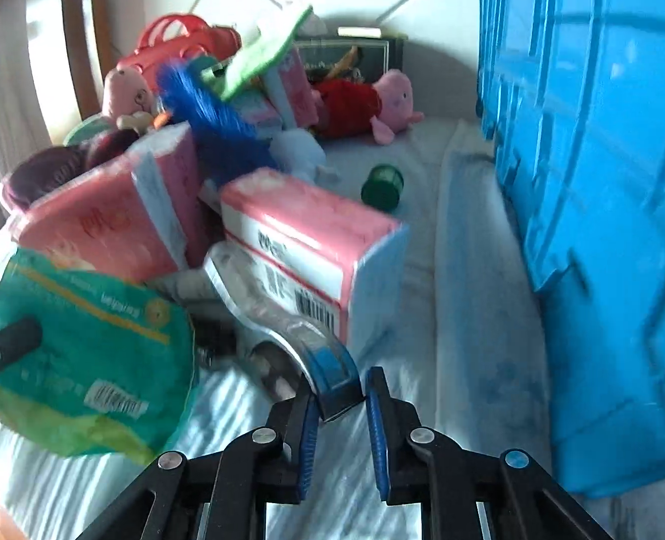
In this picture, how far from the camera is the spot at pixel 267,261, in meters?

It's roughly 0.19 m from the lens.

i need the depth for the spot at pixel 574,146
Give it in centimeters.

The depth is 10 cm.

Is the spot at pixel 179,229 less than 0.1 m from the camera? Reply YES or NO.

NO.

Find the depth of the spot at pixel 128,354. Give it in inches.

Roughly 5 in.

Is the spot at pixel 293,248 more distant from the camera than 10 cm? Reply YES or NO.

YES.

